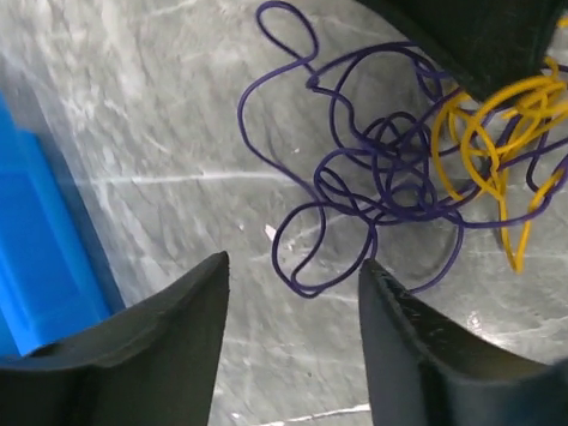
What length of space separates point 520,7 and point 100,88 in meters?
0.197

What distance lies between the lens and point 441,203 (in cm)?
17.1

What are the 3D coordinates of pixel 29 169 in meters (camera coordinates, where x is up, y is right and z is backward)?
(0.021, -0.122, -0.232)

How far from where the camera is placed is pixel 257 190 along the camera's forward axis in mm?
206

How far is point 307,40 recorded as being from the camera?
18.5 centimetres

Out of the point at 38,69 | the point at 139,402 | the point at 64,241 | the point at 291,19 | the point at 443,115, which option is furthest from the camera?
the point at 38,69

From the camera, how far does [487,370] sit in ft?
0.214

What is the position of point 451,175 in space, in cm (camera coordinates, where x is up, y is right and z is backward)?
(1.4, 6.1, -16.8)

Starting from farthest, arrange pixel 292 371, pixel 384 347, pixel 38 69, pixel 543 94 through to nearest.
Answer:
pixel 38 69
pixel 292 371
pixel 543 94
pixel 384 347

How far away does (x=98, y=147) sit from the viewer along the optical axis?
9.64 inches

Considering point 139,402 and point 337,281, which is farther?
point 337,281

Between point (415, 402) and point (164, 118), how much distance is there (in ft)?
0.611

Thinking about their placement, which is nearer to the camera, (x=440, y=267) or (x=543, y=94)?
(x=543, y=94)

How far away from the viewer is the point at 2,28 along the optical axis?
26.3 centimetres

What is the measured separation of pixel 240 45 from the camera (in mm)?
198

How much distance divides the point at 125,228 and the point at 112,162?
34 millimetres

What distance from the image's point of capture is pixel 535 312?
16.2 cm

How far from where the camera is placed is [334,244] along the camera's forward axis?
0.194m

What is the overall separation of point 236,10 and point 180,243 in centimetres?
10.9

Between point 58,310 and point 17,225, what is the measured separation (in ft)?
0.140

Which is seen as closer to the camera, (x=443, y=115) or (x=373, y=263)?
(x=373, y=263)

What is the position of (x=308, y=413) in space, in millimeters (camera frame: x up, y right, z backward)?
(-91, 11, -213)

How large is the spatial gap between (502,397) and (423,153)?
0.452 feet
